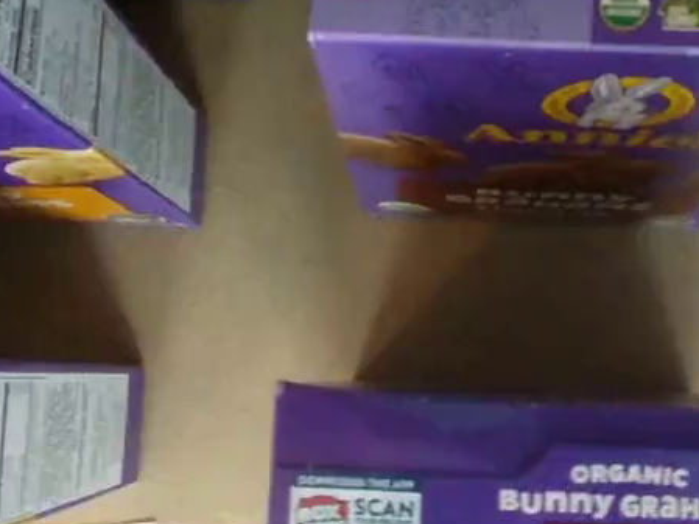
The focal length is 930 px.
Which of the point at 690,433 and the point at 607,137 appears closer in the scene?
the point at 690,433

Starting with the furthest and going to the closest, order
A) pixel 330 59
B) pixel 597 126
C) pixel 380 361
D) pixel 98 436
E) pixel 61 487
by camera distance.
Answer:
pixel 380 361, pixel 98 436, pixel 61 487, pixel 597 126, pixel 330 59

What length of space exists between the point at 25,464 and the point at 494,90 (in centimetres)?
17.0

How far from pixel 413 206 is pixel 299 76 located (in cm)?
8.3

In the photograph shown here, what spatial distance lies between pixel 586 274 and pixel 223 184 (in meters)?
0.15

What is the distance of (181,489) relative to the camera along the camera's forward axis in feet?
1.25

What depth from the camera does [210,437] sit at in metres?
0.38

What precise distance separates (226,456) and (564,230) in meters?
0.17

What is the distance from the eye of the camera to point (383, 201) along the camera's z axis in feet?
1.16

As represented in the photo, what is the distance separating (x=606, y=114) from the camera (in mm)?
223

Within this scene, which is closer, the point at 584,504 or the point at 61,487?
the point at 584,504

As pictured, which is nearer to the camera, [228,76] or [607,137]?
[607,137]

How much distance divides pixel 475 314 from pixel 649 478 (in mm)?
210

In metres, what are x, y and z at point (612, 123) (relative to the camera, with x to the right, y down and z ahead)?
(0.065, -0.034, 0.229)

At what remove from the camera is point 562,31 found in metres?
0.18

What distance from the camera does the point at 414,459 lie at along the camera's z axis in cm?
17.7

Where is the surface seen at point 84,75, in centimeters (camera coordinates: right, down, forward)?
(-7.0, -5.0, 25.7)

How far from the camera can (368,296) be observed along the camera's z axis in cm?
38.5

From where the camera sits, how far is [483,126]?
0.784 feet

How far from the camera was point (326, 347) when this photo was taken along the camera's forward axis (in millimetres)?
384

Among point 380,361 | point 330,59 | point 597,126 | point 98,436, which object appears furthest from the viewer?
point 380,361

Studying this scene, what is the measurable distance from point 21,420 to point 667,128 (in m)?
0.19

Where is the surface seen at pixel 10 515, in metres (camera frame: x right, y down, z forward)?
(-0.093, 0.070, 0.266)
